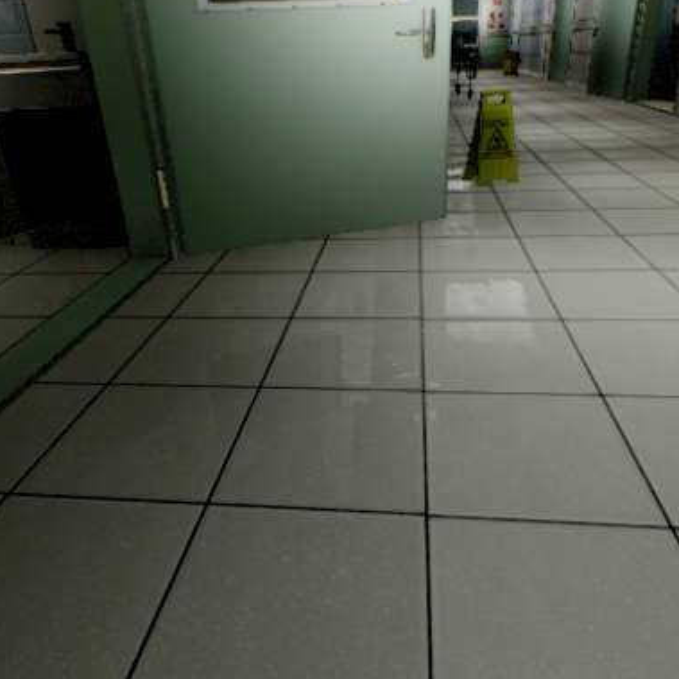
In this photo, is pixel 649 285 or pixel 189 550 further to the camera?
pixel 649 285

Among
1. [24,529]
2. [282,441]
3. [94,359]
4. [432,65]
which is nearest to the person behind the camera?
[24,529]

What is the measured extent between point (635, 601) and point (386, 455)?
0.60 meters

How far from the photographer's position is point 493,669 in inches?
37.9

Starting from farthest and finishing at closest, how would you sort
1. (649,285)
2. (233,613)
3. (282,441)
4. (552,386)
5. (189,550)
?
(649,285) → (552,386) → (282,441) → (189,550) → (233,613)

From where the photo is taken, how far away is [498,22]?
18.2 meters

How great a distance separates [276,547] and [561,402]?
0.90m

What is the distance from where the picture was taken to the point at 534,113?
757cm

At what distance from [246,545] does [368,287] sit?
1.43 meters

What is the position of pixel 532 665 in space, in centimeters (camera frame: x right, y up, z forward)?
(32, -53, 96)

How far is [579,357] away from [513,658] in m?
1.10

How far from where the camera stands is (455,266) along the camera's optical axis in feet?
8.63

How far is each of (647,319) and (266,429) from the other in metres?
1.42

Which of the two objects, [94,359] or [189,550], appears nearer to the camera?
[189,550]

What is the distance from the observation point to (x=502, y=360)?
1845 mm

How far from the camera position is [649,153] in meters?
4.76

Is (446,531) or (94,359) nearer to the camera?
(446,531)

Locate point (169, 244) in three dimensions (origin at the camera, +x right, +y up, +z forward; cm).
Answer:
(-86, 48, 286)

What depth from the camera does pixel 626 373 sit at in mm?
1741

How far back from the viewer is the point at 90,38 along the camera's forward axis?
96.1 inches

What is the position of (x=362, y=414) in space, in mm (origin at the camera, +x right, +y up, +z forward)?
(65, -209, 1619)

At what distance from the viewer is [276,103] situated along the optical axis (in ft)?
8.80

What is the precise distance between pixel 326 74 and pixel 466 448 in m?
2.01
